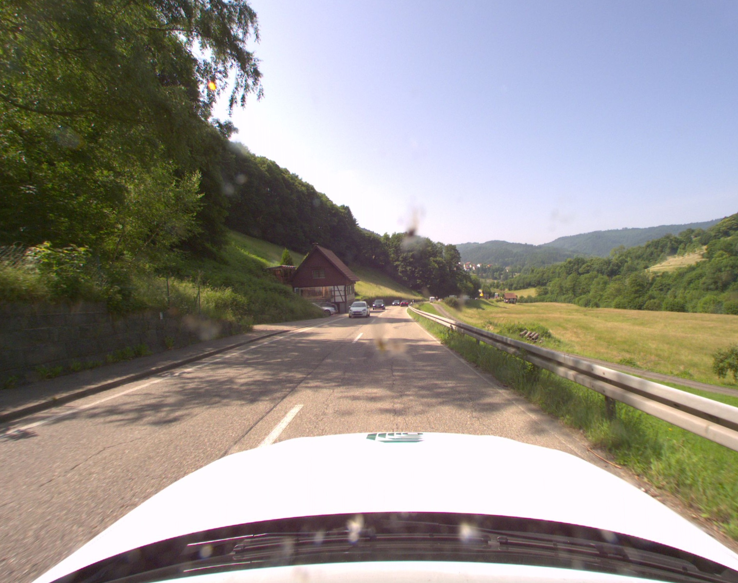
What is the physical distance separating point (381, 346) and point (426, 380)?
521 centimetres

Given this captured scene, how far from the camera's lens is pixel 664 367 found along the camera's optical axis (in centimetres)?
4238

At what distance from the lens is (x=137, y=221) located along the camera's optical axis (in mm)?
17239

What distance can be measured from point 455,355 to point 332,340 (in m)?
5.91

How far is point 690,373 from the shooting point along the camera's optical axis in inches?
1563

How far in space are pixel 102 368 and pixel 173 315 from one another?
348 centimetres

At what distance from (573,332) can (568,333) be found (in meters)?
1.46

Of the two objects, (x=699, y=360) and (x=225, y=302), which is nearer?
(x=225, y=302)

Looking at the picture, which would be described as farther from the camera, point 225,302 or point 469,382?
point 225,302

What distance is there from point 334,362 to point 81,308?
5.80 m

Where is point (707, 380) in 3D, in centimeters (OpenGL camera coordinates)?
(3664, -951, -3512)

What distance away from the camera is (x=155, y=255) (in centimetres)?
1784

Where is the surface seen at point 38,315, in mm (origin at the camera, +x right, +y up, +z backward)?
(-6535, -476, -7345)

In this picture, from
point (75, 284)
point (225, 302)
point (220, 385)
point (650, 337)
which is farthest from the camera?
point (650, 337)

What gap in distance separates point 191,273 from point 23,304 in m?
18.8

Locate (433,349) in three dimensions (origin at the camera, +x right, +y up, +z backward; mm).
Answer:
(2034, -1800, -10695)

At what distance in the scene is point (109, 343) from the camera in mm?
8823

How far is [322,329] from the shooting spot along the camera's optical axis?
62.6 feet

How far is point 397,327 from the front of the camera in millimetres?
19635

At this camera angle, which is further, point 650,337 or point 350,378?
point 650,337

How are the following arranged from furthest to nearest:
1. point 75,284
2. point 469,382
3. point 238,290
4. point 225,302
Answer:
1. point 238,290
2. point 225,302
3. point 75,284
4. point 469,382

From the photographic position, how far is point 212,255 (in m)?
33.8

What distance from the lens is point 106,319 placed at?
29.3ft
